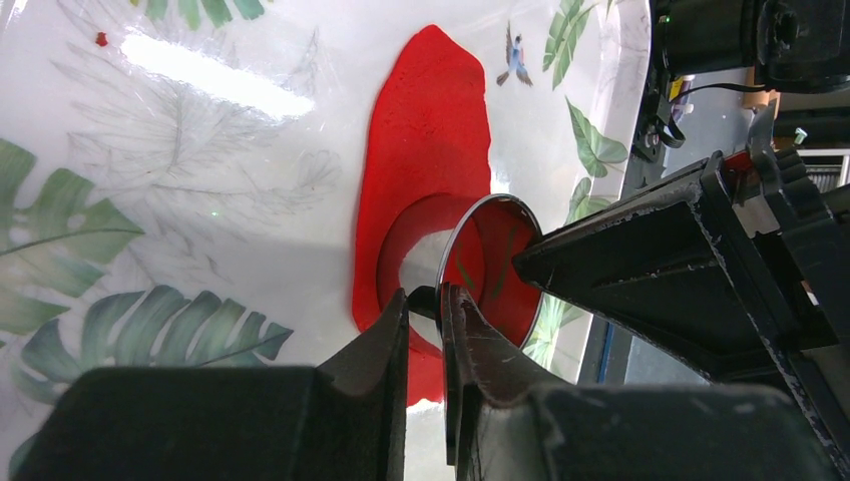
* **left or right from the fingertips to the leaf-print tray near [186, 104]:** Left.
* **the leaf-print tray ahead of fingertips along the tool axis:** 20 millimeters.
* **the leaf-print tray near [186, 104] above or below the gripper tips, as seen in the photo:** Above.
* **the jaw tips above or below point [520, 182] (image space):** Below.
